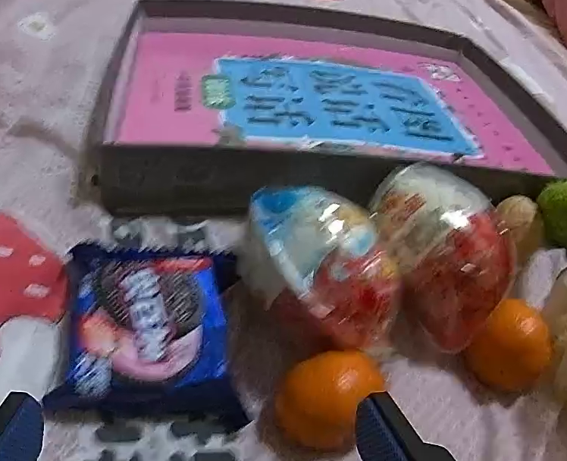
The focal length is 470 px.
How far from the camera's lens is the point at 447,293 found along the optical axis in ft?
0.565

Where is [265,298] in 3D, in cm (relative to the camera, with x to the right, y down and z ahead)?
(-0.6, 2.3, 16.2)

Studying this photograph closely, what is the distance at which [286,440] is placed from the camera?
148 mm

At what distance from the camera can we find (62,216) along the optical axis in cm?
19.2

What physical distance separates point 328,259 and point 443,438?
8.4 centimetres

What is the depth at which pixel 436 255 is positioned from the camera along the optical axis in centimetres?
17.1

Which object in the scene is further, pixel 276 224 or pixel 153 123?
pixel 153 123

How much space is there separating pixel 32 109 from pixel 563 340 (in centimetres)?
31.0

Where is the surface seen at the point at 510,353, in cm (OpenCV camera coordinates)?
(9.5, 4.7, 17.2)

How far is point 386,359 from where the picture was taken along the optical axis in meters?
0.182

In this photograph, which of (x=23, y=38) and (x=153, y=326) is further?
(x=23, y=38)

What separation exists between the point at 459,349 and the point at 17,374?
0.572 ft

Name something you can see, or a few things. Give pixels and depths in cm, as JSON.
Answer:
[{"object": "blue cookie pack", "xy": [147, 332], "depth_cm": 14.6}, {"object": "shallow grey box", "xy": [161, 183], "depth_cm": 20.2}]

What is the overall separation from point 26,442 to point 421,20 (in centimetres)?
56.4

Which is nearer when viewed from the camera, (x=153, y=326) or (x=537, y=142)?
(x=153, y=326)

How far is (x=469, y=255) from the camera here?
16.9 centimetres

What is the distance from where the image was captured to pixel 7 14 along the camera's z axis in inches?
13.14

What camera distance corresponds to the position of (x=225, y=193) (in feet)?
0.693
